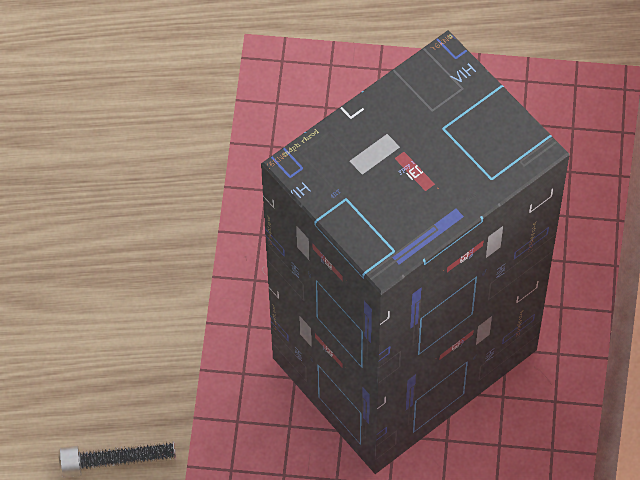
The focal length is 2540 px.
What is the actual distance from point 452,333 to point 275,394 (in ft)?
0.371

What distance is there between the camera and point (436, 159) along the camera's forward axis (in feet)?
2.977

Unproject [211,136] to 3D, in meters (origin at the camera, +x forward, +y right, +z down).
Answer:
(1.111, -0.047, -0.045)

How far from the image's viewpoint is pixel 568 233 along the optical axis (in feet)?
3.568

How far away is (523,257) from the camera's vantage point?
96.0 cm

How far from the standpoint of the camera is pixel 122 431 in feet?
3.441

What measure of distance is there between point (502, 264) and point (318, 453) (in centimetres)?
14.0

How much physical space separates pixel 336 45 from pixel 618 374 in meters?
0.253

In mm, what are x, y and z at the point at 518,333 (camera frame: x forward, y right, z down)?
(1027, 80, 38)

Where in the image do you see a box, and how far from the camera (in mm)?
[411,248], 892 mm

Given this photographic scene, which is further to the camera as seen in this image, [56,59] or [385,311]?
[56,59]

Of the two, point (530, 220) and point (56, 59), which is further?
point (56, 59)

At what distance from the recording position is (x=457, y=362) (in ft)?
3.285

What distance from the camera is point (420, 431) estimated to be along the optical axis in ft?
3.399

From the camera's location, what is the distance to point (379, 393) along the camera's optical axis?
0.964 metres

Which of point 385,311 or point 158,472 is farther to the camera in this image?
point 158,472

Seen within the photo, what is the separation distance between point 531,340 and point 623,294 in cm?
6.2

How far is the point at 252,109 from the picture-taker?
43.94 inches
